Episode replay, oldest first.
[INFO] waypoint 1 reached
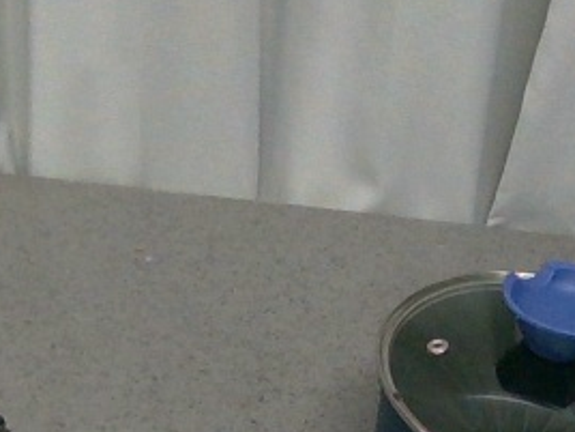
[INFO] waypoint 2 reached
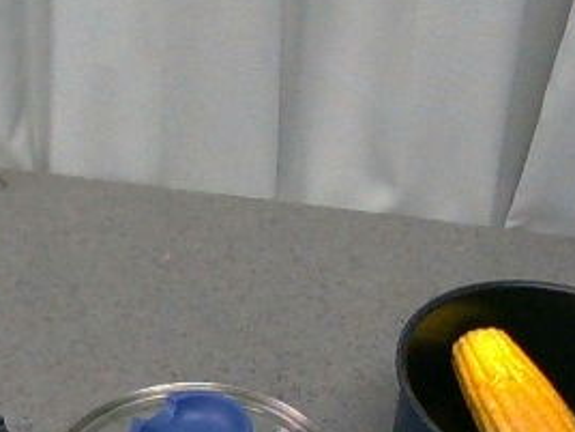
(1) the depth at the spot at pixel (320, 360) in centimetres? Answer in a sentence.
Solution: It's roughly 55.8 centimeters from the lens.
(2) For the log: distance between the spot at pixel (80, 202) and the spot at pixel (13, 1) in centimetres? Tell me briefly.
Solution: Best guess: 17.1 centimeters.
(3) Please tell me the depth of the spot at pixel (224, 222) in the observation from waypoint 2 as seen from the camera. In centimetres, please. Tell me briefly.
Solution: Roughly 71.2 centimeters.
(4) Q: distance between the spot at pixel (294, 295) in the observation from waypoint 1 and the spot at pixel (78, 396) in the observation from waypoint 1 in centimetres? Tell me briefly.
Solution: ~18.0 centimeters
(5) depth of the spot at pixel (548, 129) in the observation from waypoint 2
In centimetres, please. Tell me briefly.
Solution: Somewhere near 67.3 centimeters.
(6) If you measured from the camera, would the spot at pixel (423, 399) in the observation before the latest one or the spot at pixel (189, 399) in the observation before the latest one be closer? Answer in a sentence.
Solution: The spot at pixel (423, 399) in the observation before the latest one is closest.
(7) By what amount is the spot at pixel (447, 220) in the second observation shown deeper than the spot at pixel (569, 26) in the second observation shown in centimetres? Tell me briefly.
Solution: Just about 10.5 centimeters.
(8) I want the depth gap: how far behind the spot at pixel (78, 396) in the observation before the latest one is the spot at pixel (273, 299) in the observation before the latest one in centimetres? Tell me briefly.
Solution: About 10.3 centimeters.
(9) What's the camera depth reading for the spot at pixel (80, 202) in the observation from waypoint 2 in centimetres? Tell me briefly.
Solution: Close to 72.4 centimeters.
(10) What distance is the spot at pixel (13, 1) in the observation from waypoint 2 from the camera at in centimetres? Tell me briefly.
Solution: Roughly 71.4 centimeters.
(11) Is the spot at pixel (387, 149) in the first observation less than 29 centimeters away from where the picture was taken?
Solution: no
